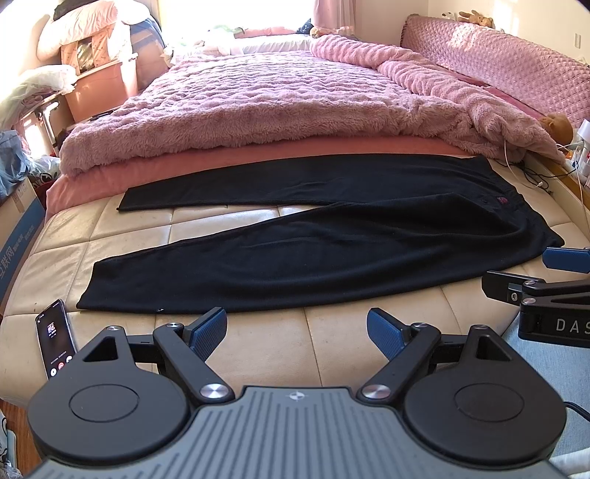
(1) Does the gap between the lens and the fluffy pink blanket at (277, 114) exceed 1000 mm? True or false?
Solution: False
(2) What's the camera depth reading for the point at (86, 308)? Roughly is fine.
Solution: The depth is 308 mm.
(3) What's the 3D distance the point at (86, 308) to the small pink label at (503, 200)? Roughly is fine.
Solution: Best guess: 784 mm.
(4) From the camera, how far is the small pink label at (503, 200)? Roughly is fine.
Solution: Close to 463 mm.
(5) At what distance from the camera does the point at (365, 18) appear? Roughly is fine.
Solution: Approximately 1684 mm.
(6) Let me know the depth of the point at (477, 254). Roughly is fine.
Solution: The camera is 371 mm from the point at (477, 254).
